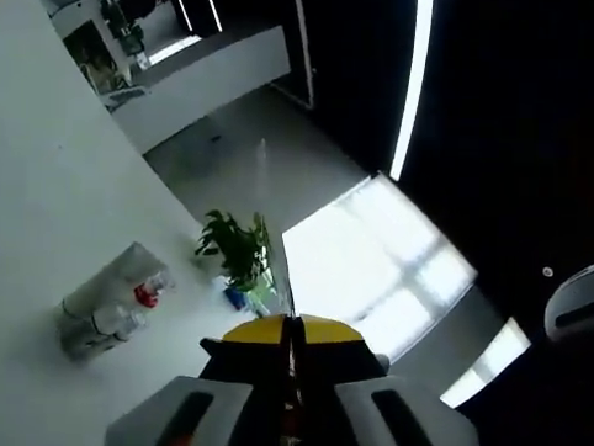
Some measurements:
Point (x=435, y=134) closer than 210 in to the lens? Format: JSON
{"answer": true}
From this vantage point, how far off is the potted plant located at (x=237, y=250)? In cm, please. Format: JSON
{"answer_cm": 110.5}
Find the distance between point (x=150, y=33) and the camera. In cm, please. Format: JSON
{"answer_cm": 387.3}
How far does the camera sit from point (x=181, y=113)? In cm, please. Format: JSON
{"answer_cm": 276.7}
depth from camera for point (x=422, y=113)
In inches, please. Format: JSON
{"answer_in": 86.3}
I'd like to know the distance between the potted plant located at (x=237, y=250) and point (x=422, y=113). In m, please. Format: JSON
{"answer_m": 2.196}
